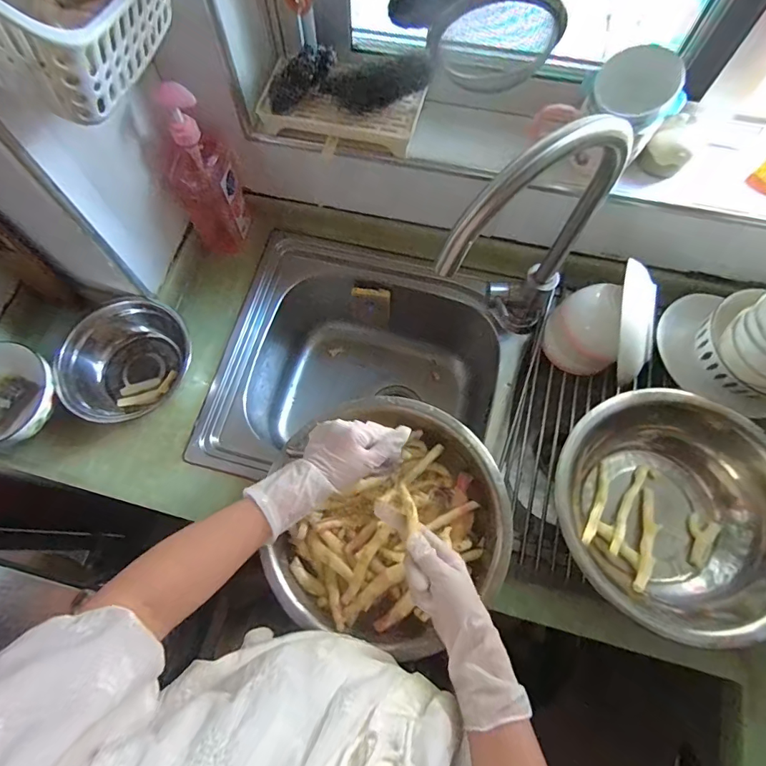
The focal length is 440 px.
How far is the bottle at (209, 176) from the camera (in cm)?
65.6
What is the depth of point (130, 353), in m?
0.641
